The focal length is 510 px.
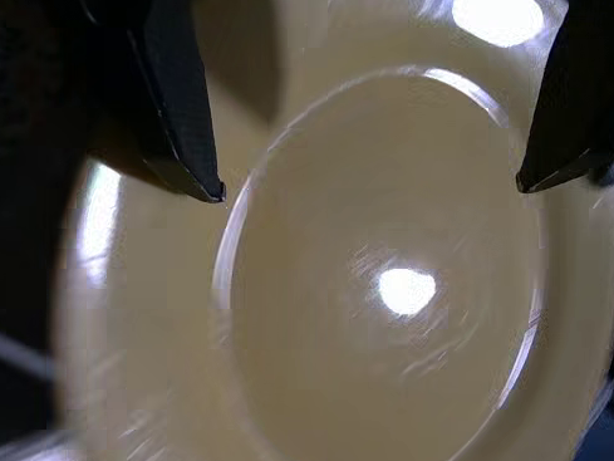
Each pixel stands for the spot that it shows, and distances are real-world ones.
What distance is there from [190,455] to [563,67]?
113mm

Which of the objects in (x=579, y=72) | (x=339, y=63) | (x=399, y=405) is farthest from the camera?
(x=399, y=405)

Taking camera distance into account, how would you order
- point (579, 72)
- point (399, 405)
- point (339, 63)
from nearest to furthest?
1. point (579, 72)
2. point (339, 63)
3. point (399, 405)

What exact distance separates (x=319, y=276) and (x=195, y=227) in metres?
0.041

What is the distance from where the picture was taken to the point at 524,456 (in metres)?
0.201

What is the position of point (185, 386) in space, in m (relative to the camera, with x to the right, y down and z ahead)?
(-0.028, 0.036, 0.117)

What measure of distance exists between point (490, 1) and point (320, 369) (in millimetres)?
119

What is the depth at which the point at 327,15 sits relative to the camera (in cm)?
12.3

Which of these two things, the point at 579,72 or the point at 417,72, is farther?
the point at 417,72

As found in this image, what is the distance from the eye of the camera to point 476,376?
185mm

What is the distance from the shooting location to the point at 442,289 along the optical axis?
6.73 inches

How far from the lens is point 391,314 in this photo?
158 mm

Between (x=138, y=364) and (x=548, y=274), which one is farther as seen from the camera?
(x=548, y=274)

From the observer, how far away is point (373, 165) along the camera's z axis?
148 mm

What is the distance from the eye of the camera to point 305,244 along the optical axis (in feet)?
0.450

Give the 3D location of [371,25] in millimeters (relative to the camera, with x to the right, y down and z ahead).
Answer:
(17, -54, 134)

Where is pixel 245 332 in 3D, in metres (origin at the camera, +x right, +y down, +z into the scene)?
(-0.016, 0.026, 0.130)

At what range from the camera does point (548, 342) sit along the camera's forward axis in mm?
202

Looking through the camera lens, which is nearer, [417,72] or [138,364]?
[138,364]

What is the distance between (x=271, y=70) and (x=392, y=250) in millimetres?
66

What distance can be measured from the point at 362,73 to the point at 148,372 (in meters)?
0.095

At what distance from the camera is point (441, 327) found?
17.2 cm
